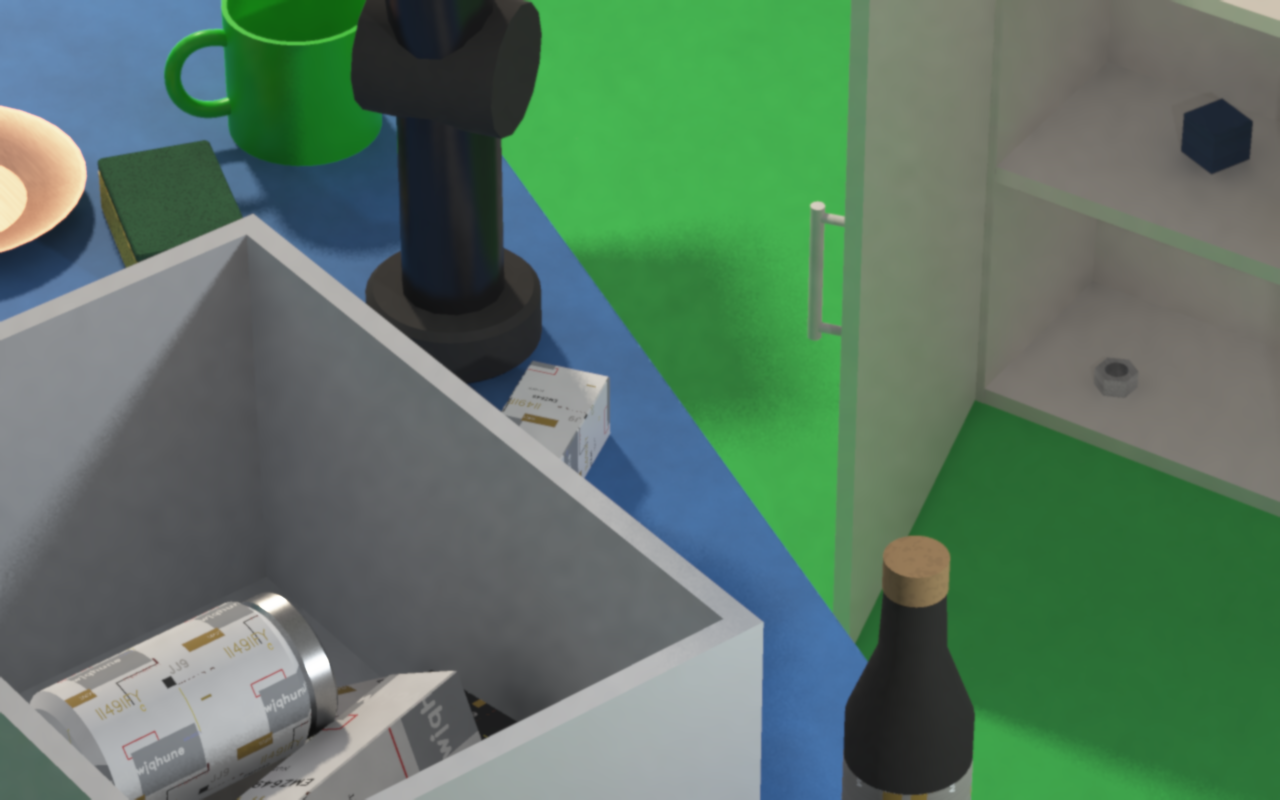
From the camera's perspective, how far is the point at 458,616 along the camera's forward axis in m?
2.460

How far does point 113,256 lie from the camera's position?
2850 millimetres

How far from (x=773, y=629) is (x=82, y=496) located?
36.1cm

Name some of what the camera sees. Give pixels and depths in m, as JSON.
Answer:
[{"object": "bottle", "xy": [910, 690], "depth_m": 2.292}, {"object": "sponge", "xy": [164, 198], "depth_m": 2.836}]

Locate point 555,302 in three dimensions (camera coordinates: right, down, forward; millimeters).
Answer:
(-47, -54, 2815)

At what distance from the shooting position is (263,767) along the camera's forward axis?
7.538 feet

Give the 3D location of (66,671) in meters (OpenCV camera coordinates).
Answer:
(-0.290, 0.137, 2.558)

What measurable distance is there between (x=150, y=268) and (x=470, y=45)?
25.9 centimetres

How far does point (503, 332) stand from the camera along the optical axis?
107.89 inches

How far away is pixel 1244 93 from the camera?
420.7cm

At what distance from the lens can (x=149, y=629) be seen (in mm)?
2582

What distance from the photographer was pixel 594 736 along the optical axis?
2.214 metres

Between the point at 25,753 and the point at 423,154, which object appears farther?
the point at 423,154

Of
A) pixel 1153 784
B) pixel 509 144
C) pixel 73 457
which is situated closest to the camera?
pixel 73 457

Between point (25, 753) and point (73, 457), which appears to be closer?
point (25, 753)

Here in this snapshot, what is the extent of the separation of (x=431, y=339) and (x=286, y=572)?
0.641 feet

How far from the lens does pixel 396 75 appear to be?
2.652 metres

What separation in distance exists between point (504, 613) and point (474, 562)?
29 millimetres
